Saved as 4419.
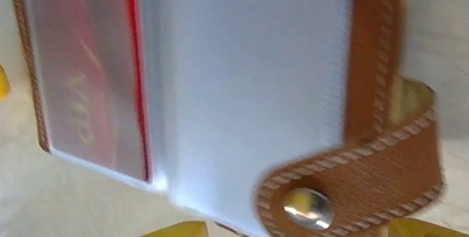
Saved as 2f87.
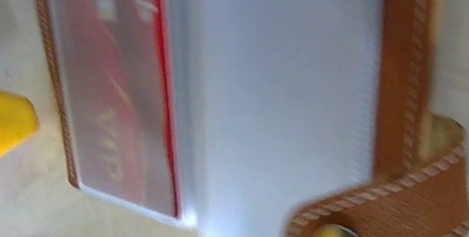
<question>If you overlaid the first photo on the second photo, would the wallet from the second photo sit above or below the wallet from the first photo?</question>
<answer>Below.</answer>
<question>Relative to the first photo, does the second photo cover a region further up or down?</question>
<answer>Up.</answer>
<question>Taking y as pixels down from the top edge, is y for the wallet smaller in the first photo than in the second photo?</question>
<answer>Yes.</answer>
